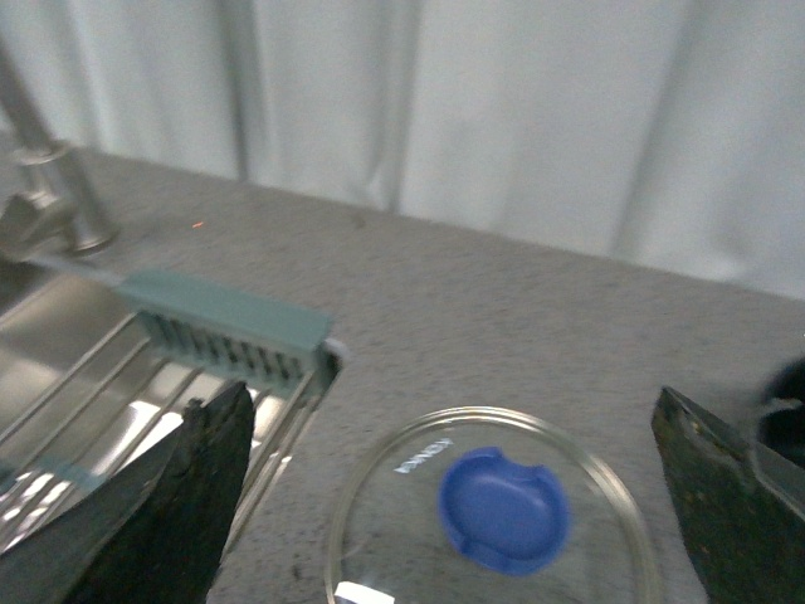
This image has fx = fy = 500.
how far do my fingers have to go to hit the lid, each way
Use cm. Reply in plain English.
3.1 cm to the right, 13.0 cm down and 7.2 cm forward, gripper frame.
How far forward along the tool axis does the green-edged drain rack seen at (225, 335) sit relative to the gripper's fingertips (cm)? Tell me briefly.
25.6 cm in the pointing direction.
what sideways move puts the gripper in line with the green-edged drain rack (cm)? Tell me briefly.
Around 15.0 cm to the left.
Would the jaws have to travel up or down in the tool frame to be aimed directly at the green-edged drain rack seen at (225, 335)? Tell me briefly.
Move down.
